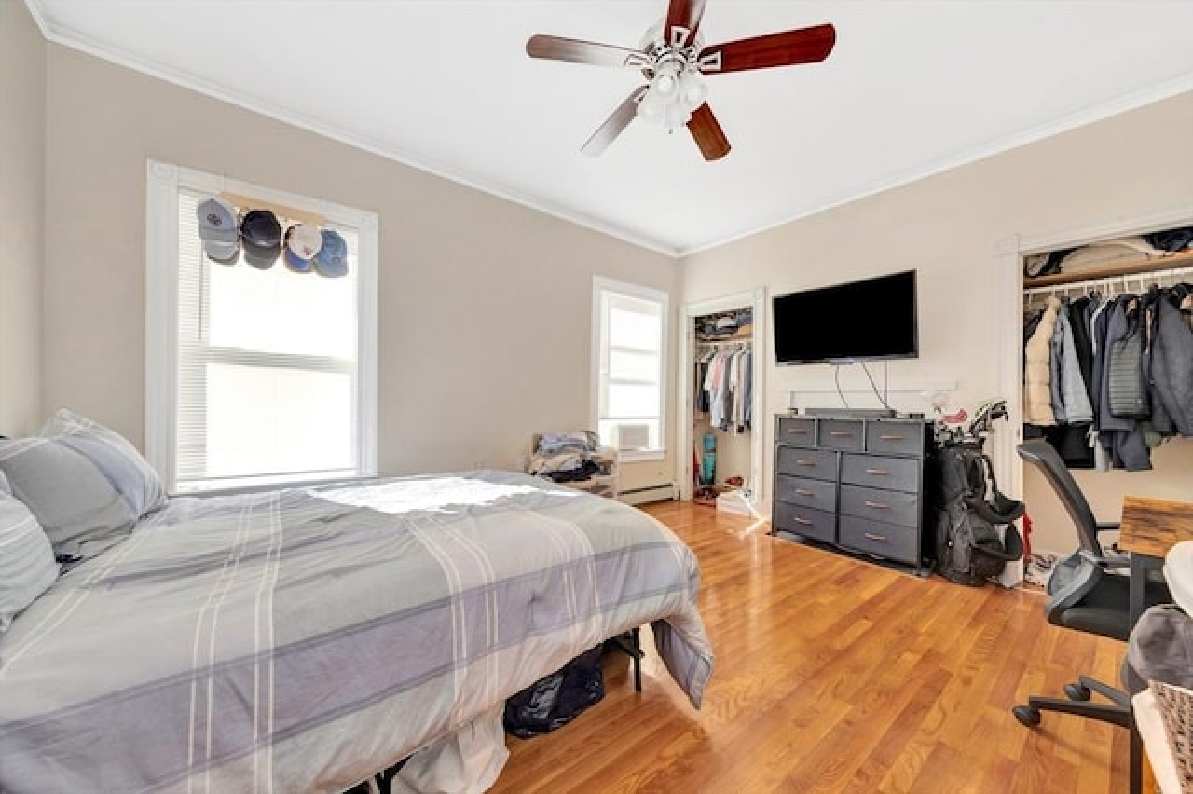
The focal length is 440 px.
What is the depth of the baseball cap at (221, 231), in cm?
224.6
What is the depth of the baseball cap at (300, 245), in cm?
249.6
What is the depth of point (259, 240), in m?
2.38
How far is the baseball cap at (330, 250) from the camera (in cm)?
260.2
